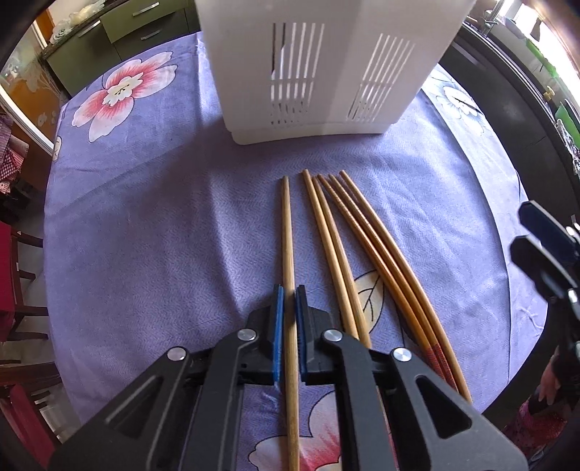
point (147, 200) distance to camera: 5 in.
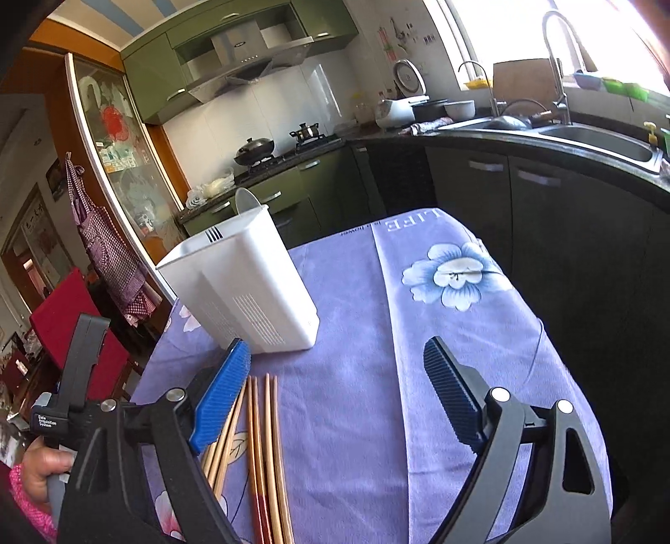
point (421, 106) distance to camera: 38 in.
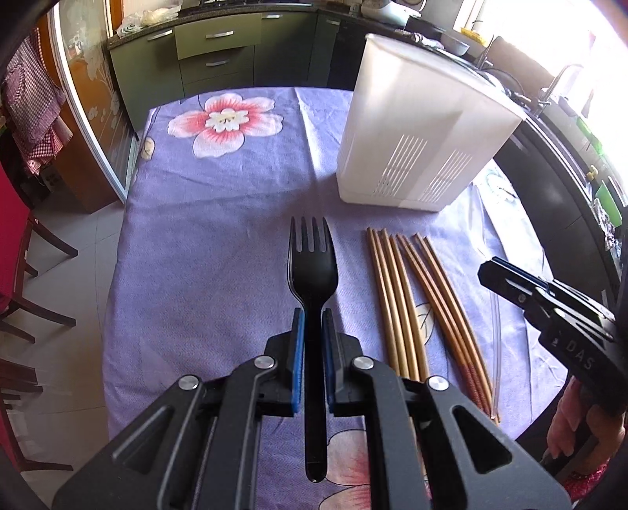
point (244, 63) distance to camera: 43 in.
